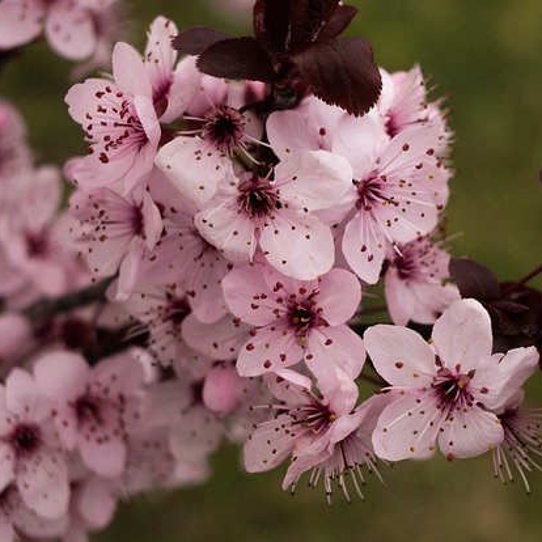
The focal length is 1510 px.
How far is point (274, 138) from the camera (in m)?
0.215
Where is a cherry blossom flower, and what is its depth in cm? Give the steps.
Pixel: (444, 385)
Endpoints: (376, 449), (491, 341)
Size in pixels = √((491 - 376)² + (449 - 341)²) = 158 px
Physical size ≈ 2.2 cm
Depth = focal length · physical size / size in pixels = 1510 · 2.2 / 158 = 21.0 cm
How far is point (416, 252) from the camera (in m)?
0.235
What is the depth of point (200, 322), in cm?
22.7
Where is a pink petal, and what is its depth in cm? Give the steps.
Pixel: (297, 245)
Endpoints: (263, 227), (331, 265)
Size in pixels = √((331 - 263)² + (265 - 227)²) = 78 px
Physical size ≈ 1.1 cm
Depth = focal length · physical size / size in pixels = 1510 · 1.1 / 78 = 21.3 cm
